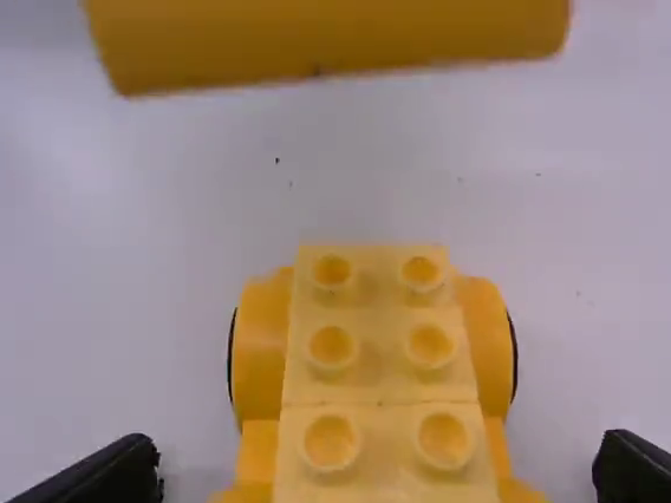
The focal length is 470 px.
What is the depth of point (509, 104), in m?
0.224
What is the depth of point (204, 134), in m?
0.193
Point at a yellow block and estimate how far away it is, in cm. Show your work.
Location: (157, 44)
Opposite edges: (98, 47), (559, 47)
Size in the image = 559 - 98 = 461 px
True size ≈ 3.1 cm
Distance from the camera = focal length · true size / size in the image = 470 · 3.1 / 461 = 3.2 cm
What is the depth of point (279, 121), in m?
0.204
